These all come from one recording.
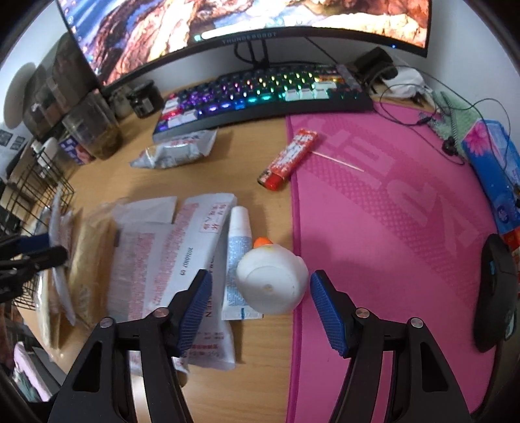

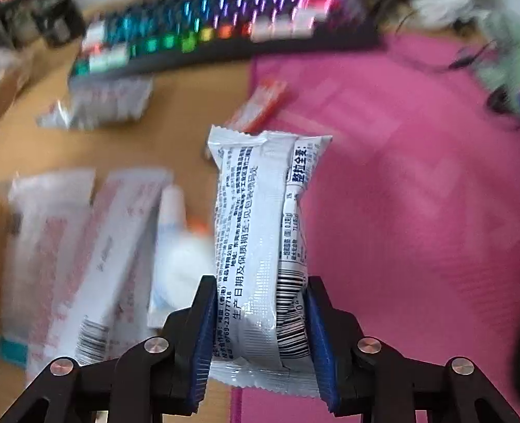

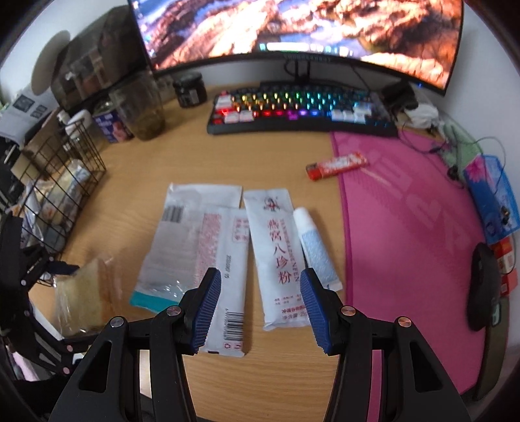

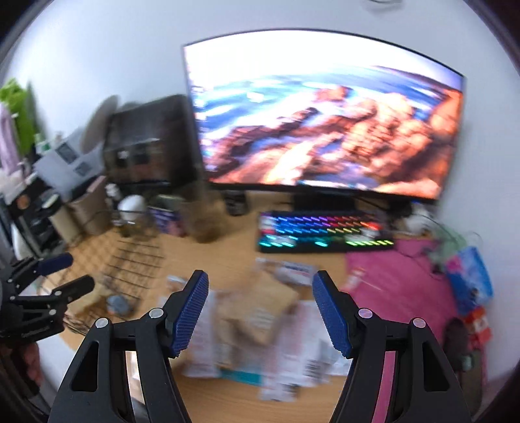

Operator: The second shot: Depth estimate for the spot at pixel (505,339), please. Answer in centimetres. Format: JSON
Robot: {"result_cm": 14.5}
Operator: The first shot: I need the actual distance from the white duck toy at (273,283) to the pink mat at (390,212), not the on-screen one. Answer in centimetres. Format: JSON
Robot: {"result_cm": 12.1}
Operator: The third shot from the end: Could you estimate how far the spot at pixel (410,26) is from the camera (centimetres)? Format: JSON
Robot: {"result_cm": 27.6}
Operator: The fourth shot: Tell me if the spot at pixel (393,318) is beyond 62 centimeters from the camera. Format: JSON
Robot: {"result": false}
